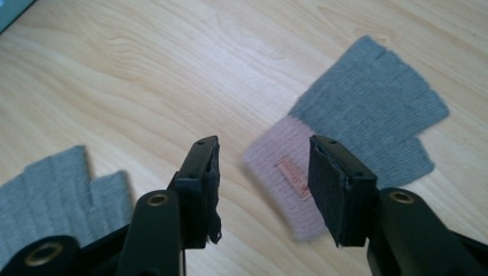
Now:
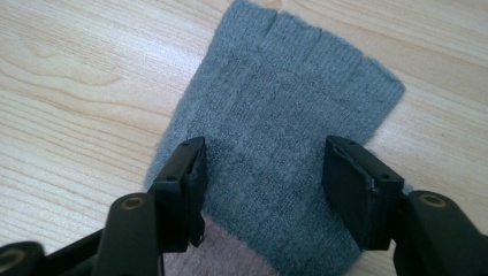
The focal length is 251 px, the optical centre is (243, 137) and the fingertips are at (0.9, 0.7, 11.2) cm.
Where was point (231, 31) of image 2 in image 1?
[358, 52]
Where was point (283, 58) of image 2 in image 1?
[383, 74]
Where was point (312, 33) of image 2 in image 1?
[403, 67]
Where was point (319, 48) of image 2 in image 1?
[405, 75]
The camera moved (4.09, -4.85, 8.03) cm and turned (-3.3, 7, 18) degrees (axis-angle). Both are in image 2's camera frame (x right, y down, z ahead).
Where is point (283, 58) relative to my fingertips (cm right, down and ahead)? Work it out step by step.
Match in image 1: (383, 74)
Lens distortion: small
With the camera's turn undone = (383, 74) rotated by (3.3, -7, -18) degrees = (321, 28)
Parallax in x = 321 − 283 = 38 px
Pixels from centre = 321 − 243 = 78 px
Depth = (focal length × move right − pixels from centre × move ahead) / parallax = (251 × 4.09 − 78 × 8.03) / 38 = (1026.59 − 626.34) / 38 = 400.25 / 38 = 10.5 cm
Right of the camera = (x − centre x) × depth / focal length = (283 − 243) × 10.5 / 251 = 1.7 cm
Down from the camera = (y − centre y) × depth / focal length = (58 − 137) × 10.5 / 251 = -3.3 cm
Offset = (right, down, depth) − fingertips = (1.7, -3.3, 10.5) − (0.9, 0.7, 11.2) = (0.8, -4.0, -0.7) cm
Would closing now pinch that exact spot? no
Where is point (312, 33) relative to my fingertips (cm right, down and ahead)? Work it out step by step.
Match in image 1: (403, 67)
Lens distortion: small
With the camera's turn undone = (403, 67) rotated by (3.3, -7, -18) degrees = (337, 16)
Parallax in x = 337 − 312 = 25 px
Pixels from centre = 337 − 243 = 94 px
Depth = (focal length × move right − pixels from centre × move ahead) / parallax = (251 × 4.09 − 94 × 8.03) / 25 = (1026.59 − 754.82) / 25 = 271.77 / 25 = 10.9 cm
Right of the camera = (x − centre x) × depth / focal length = (312 − 243) × 10.9 / 251 = 3.0 cm
Down from the camera = (y − centre y) × depth / focal length = (33 − 137) × 10.9 / 251 = -4.5 cm
Offset = (right, down, depth) − fingertips = (3.0, -4.5, 10.9) − (0.9, 0.7, 11.2) = (2.1, -5.2, -0.3) cm
Would closing now pinch that exact spot? no
